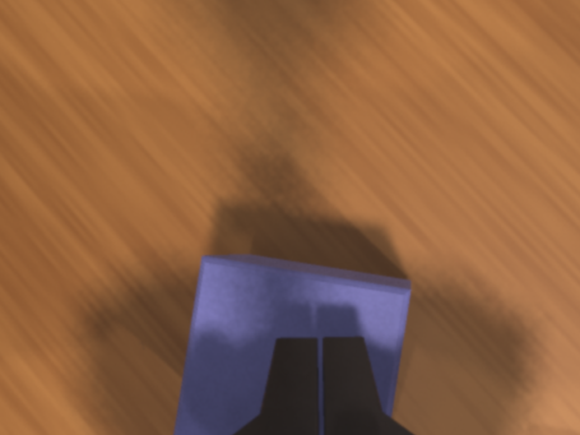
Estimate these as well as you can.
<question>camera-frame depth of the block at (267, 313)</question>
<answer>14.3cm from the camera.</answer>
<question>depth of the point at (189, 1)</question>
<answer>19.7cm from the camera.</answer>
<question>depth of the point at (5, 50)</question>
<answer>20.6cm from the camera.</answer>
